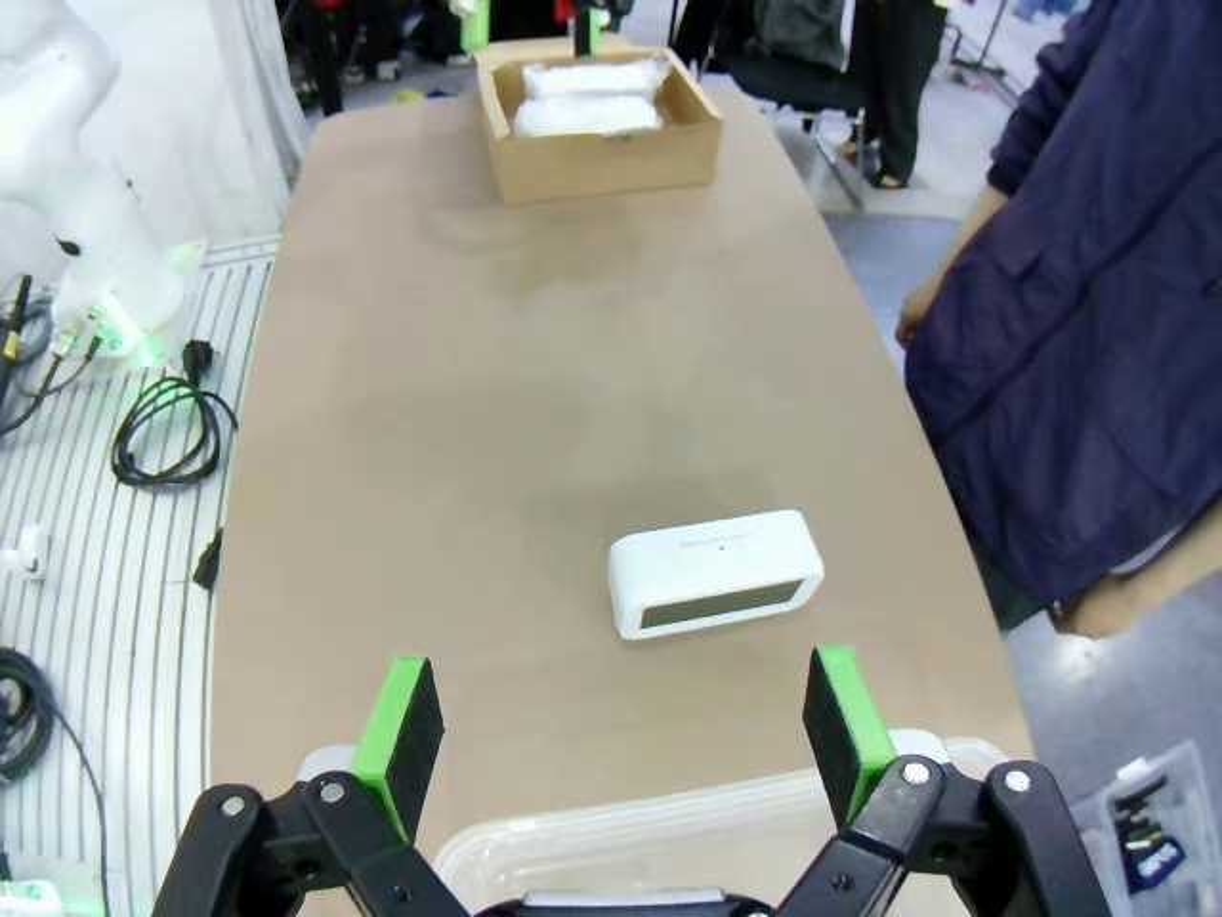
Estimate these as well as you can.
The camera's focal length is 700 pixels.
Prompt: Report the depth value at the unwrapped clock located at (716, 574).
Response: Around 42.3 centimetres.

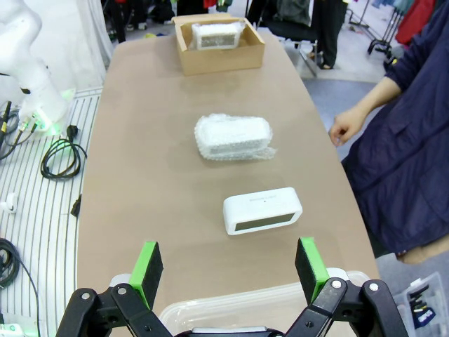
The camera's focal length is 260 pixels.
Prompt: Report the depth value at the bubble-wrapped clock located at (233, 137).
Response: Around 49.6 centimetres.

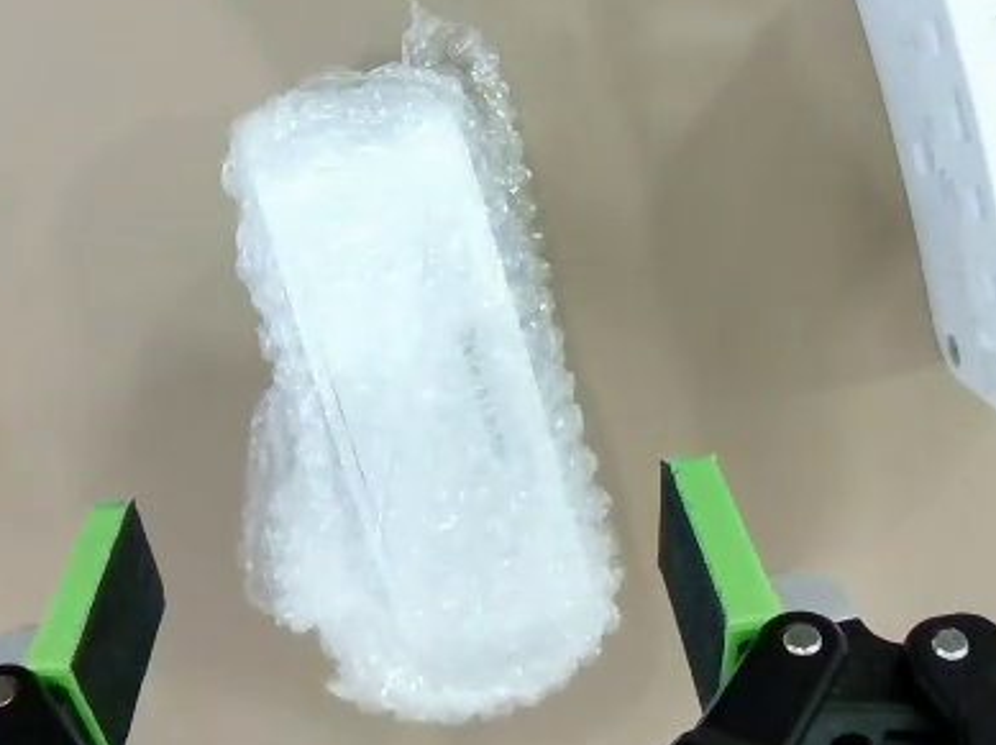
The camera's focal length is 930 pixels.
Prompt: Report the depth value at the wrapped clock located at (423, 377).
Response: Around 19.8 centimetres.

